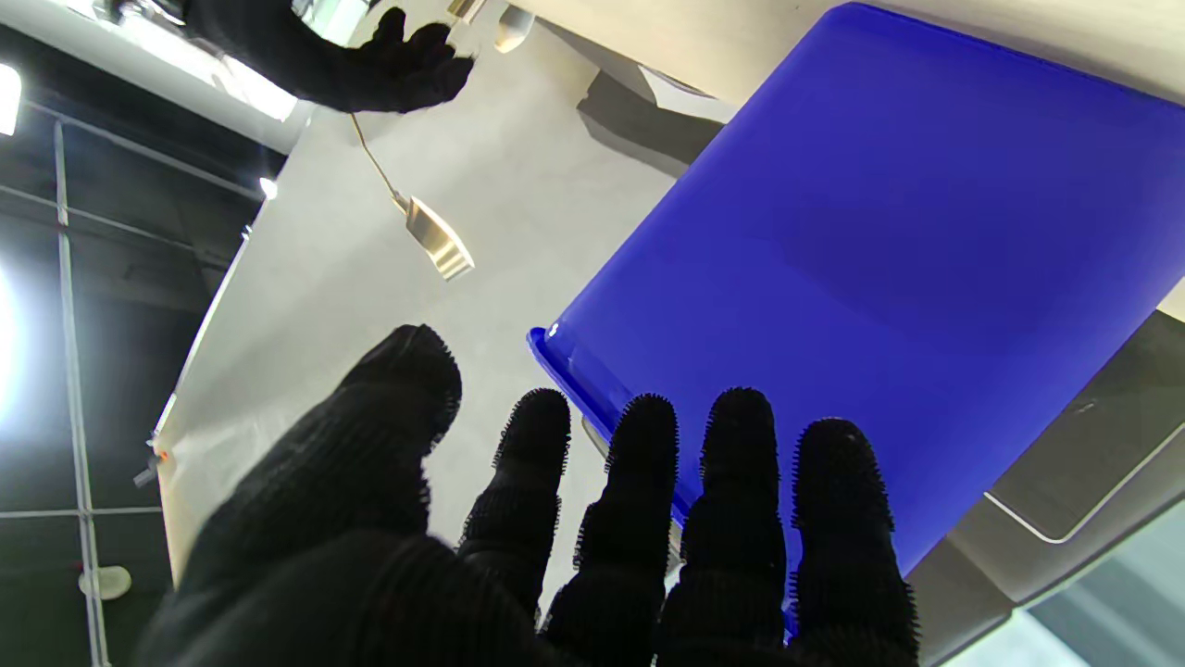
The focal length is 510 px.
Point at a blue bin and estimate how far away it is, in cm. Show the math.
Location: (903, 257)
Opposite edges: (727, 126), (1048, 422)
Apparent size = sqrt((1048 - 727)**2 + (422 - 126)**2) = 437 px
True size ~ 19.7 cm
Distance from the camera = focal length * true size / apparent size = 510 * 19.7 / 437 = 23.0 cm
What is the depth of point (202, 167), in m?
4.986
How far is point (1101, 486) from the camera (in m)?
0.341
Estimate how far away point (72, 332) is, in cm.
285.3
